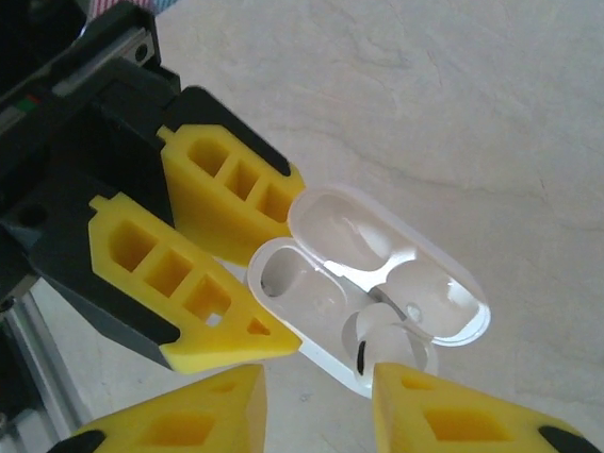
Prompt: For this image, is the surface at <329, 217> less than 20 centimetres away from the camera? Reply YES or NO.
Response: YES.

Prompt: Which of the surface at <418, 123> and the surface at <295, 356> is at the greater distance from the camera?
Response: The surface at <418, 123>.

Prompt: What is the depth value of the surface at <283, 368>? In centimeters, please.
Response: 35.7 centimetres.

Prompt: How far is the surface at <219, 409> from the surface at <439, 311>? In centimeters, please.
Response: 6.6 centimetres.

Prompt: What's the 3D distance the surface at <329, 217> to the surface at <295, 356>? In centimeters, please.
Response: 27.1 centimetres.

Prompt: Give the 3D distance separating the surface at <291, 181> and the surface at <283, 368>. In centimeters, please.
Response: 26.6 centimetres.

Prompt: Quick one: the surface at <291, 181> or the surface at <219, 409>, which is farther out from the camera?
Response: The surface at <291, 181>.

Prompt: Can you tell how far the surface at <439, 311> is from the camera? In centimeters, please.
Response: 11.1 centimetres.

